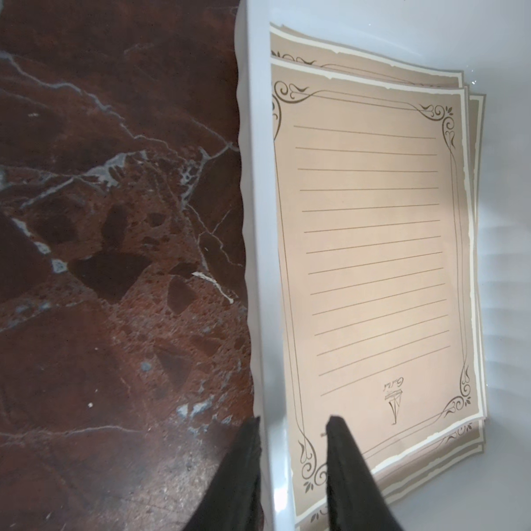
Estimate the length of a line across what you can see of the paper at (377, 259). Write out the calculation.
Physical size ≈ 25.8 cm
Edge pixels: (369, 80), (388, 469)
Apparent size = √((388 − 369)² + (469 − 80)²) = 389 px
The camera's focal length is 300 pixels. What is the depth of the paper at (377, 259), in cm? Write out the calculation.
Distance = focal length × physical size ÷ apparent size = 300 × 25.8 ÷ 389 = 19.9 cm
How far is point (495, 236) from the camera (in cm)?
25.6
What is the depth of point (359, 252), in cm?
20.2
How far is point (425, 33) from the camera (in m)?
0.206
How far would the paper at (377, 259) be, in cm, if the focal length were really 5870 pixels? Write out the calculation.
Distance = focal length × physical size ÷ apparent size = 5870 × 25.8 ÷ 389 = 389.3 cm
